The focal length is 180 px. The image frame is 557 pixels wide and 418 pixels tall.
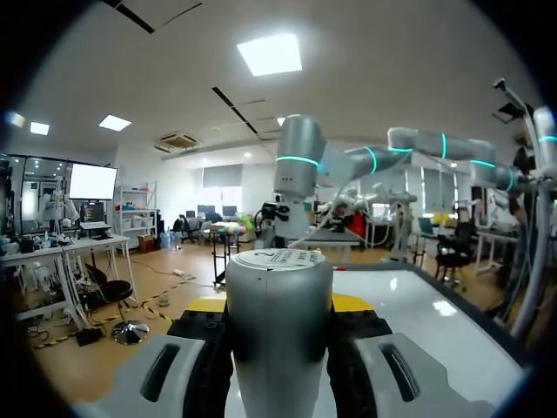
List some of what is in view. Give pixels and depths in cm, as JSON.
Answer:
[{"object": "probe", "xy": [278, 334], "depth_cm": 6.8}]

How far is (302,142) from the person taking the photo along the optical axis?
0.375 metres

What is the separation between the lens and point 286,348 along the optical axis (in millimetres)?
68

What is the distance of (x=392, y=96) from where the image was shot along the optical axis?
187.7cm

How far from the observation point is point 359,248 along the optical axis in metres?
4.401

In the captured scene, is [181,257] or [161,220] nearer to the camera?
[181,257]

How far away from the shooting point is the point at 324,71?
1.663m

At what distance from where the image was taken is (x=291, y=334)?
6.8 centimetres

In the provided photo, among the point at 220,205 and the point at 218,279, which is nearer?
the point at 218,279

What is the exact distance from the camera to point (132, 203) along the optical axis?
132.69 inches

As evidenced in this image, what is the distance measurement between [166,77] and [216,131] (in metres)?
1.949

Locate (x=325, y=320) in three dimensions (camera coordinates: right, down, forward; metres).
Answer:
(0.021, 0.050, 0.076)

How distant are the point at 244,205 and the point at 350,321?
5174 mm

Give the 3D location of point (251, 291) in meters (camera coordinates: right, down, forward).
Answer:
(-0.013, 0.031, 0.070)

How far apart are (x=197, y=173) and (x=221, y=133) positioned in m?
2.542

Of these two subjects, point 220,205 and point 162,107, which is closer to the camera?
point 162,107

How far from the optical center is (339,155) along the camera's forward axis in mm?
439

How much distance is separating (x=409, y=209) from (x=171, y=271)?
362.0 cm
